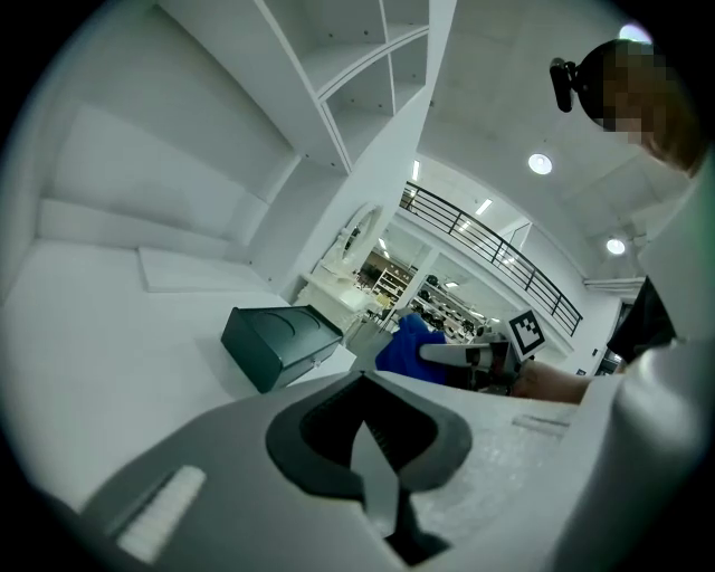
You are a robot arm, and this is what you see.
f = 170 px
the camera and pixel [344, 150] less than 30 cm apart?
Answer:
no
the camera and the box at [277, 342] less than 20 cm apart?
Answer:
no
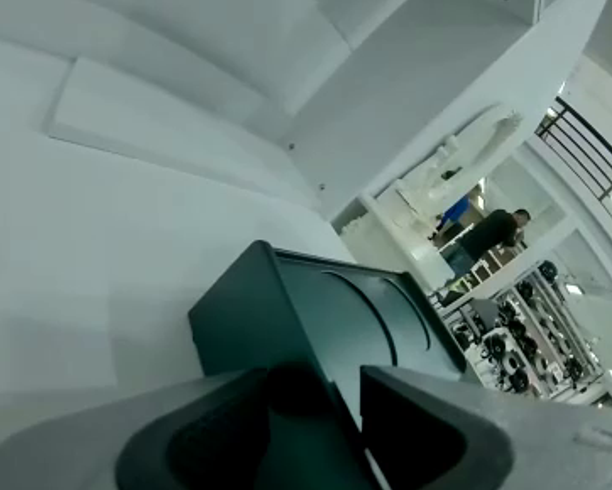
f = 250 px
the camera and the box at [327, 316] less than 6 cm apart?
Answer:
no
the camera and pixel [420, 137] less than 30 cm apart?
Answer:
no
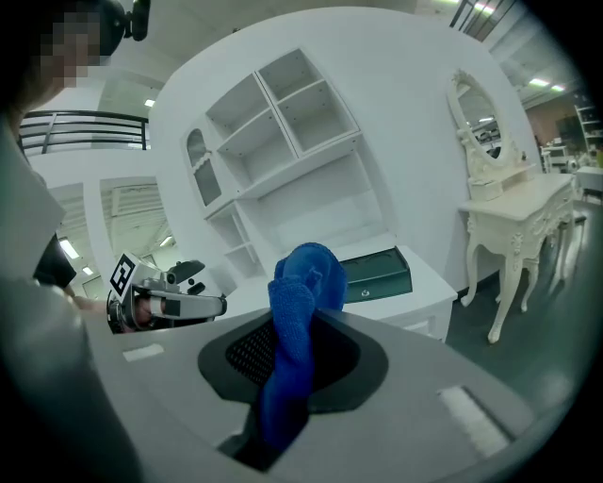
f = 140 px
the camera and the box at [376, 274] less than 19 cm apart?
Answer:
no
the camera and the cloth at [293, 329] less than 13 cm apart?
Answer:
yes
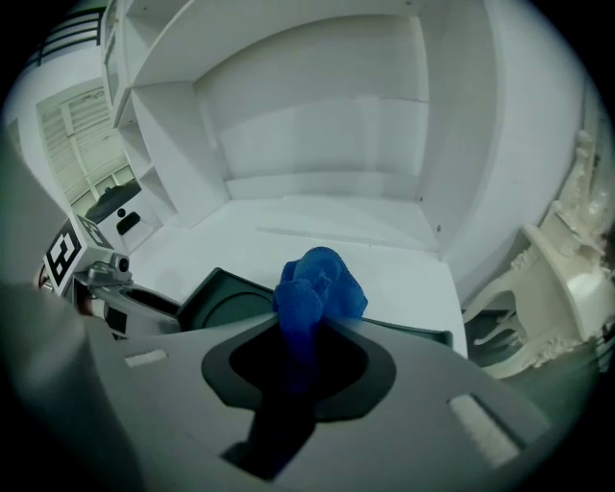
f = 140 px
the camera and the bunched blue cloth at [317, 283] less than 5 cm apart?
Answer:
no
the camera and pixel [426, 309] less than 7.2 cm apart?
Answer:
no
